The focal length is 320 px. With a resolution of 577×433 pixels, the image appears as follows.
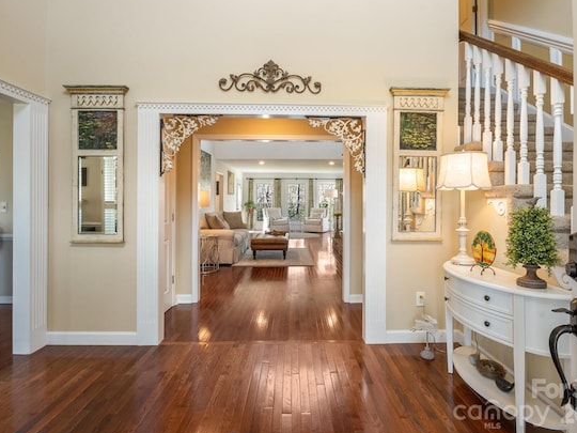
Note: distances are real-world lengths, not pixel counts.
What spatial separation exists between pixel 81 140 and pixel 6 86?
0.59 metres

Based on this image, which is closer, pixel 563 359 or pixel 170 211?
pixel 563 359

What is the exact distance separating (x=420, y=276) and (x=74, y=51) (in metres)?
3.72

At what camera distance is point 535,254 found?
5.09 ft

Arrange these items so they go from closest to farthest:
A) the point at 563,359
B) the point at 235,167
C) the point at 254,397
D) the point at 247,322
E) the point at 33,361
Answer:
the point at 563,359
the point at 254,397
the point at 33,361
the point at 247,322
the point at 235,167

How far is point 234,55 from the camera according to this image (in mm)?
2873

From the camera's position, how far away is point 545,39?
3.08 meters

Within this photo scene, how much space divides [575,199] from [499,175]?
159cm

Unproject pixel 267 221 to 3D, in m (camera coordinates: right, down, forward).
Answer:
(-0.84, 0.22, 13.25)

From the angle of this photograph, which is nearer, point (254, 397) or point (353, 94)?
point (254, 397)

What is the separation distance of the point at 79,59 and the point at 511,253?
12.0ft

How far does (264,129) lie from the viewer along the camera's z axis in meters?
4.43

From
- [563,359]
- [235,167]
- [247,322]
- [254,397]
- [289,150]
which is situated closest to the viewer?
[563,359]

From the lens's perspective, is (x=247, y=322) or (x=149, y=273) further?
(x=247, y=322)

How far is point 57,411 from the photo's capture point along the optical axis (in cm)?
198

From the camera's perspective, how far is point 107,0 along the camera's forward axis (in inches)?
113

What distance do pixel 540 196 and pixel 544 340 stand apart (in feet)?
2.96

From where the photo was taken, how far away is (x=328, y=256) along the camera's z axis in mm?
7636

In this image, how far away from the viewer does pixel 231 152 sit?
8.83 m

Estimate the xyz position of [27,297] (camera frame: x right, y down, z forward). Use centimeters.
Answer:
(-217, 67, 273)

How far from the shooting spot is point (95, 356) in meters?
2.69

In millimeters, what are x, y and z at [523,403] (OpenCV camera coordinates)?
(1207, 960, 1591)

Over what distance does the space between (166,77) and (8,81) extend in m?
1.14
